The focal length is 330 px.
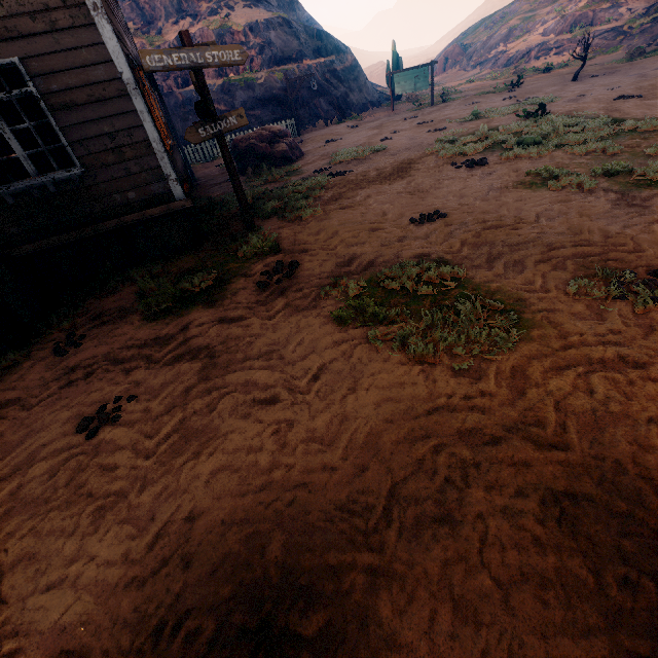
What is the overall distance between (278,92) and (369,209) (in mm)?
19258

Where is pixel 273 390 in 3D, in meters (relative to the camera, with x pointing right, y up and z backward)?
(-0.52, -0.57, -3.09)

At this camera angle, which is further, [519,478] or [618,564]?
[519,478]

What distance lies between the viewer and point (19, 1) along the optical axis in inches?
174

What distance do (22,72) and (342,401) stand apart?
6.53m

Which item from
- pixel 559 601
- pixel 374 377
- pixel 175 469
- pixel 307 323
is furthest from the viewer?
pixel 307 323

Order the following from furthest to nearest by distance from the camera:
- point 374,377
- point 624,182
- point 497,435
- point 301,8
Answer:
point 301,8 → point 624,182 → point 374,377 → point 497,435

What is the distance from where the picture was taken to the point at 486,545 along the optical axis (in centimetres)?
185

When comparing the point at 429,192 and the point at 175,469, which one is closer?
the point at 175,469

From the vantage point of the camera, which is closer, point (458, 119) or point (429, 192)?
point (429, 192)

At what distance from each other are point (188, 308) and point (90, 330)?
1.56m

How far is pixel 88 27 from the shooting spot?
4.77 m

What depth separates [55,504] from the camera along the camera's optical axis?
257 centimetres

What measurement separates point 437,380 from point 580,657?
1.74 m

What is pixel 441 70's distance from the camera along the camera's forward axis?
44.3 metres

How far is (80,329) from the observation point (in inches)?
194

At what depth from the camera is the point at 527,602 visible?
1.63 meters

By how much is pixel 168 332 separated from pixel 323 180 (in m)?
6.54

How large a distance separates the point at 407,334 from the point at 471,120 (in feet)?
45.2

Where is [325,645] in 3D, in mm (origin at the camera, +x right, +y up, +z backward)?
(-18, -1569, -1633)

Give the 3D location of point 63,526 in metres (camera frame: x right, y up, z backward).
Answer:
(-1.95, -1.45, -2.41)

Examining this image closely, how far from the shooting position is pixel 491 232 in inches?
197

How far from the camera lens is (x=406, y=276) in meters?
4.33
